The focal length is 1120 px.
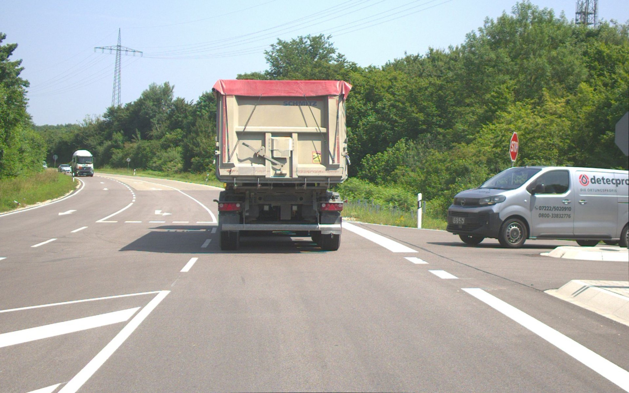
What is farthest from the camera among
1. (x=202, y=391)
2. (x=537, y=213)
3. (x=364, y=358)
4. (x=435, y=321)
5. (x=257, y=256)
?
(x=537, y=213)

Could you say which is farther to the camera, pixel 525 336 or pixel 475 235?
pixel 475 235

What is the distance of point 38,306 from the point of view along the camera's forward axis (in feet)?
42.4

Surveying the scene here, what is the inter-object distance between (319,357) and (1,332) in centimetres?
326

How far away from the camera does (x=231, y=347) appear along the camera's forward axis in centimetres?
994

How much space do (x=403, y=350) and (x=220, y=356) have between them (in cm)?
160

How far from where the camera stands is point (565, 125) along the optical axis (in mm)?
48897

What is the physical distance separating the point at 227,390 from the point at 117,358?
1.68 m

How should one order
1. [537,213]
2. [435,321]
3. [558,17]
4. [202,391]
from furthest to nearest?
[558,17] → [537,213] → [435,321] → [202,391]

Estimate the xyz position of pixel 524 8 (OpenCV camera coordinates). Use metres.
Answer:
(11.35, -9.83, 60.12)

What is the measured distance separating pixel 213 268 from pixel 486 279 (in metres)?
4.59

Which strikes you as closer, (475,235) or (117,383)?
(117,383)

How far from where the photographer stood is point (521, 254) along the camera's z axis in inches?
887

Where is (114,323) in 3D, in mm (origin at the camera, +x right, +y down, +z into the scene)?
(-2029, 1332, 11503)

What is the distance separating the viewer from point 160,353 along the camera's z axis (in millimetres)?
9542

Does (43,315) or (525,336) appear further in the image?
(43,315)

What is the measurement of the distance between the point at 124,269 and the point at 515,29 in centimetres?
4509

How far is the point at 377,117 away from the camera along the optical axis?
77105 millimetres

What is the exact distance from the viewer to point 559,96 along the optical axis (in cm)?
5664

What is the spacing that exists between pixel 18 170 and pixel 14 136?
255 cm

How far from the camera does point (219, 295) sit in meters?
14.2

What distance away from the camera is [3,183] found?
5982cm

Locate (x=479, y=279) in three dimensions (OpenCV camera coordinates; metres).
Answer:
(2.45, 1.27, 16.51)
